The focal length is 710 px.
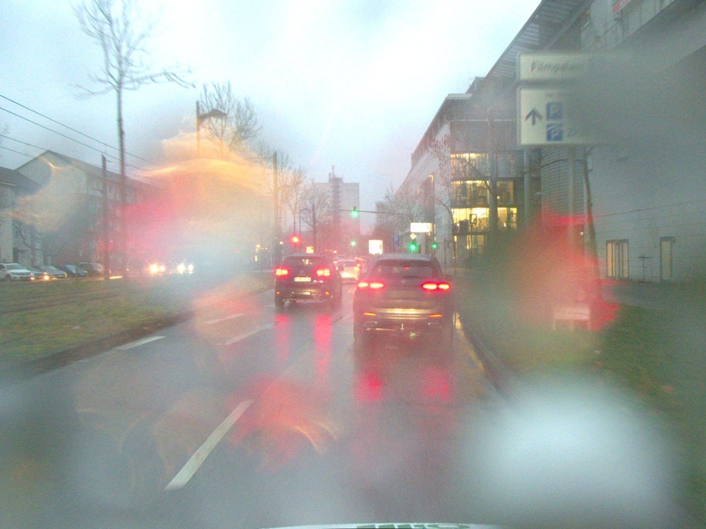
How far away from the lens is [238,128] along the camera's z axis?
1165 inches

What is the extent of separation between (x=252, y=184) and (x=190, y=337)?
30812mm

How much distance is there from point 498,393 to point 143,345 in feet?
20.3

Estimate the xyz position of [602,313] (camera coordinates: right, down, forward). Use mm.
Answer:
(5397, 1012, 15222)

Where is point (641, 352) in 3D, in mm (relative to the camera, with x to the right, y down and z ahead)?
(3925, 1135, 9565)

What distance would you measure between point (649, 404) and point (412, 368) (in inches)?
237

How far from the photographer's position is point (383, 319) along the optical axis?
12.3 m

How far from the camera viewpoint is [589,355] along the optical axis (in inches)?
370

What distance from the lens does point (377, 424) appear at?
12014mm

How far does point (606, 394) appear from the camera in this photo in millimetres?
7057

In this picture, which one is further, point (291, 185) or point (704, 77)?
point (291, 185)

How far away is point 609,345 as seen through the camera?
10501mm

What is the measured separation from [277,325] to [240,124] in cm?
1136

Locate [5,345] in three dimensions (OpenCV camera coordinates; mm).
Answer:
(-5410, 1205, 11294)

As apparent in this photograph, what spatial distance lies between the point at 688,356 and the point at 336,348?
558cm

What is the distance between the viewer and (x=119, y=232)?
58.1 ft

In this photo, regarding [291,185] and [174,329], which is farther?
[291,185]

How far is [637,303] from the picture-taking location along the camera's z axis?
18.2m

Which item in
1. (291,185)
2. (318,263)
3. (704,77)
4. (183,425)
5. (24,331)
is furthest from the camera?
(291,185)

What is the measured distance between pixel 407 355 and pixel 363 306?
1.10 m

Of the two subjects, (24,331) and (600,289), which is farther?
(600,289)

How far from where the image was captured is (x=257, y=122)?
99.5 ft

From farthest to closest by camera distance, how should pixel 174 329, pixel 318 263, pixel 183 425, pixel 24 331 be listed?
1. pixel 318 263
2. pixel 174 329
3. pixel 24 331
4. pixel 183 425
